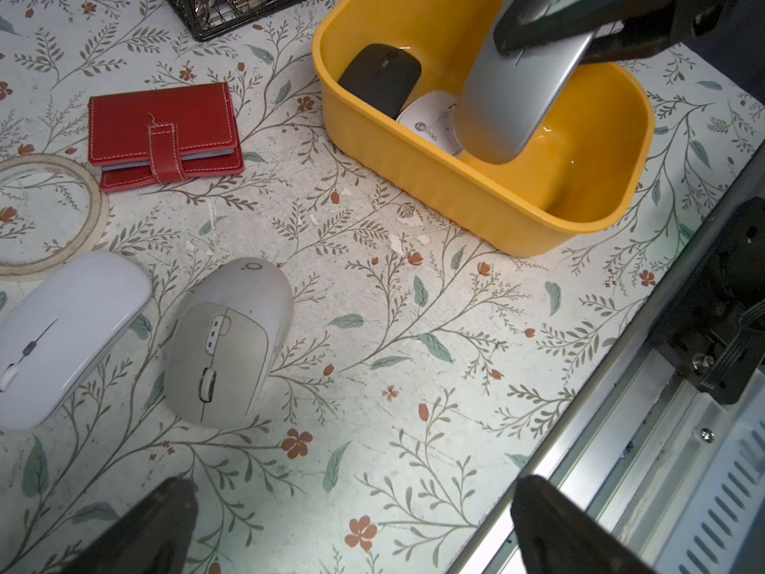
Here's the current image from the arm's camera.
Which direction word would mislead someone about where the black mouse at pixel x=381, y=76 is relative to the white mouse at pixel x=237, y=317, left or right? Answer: left
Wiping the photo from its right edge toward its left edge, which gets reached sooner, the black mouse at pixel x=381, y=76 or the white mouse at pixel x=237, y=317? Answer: the black mouse
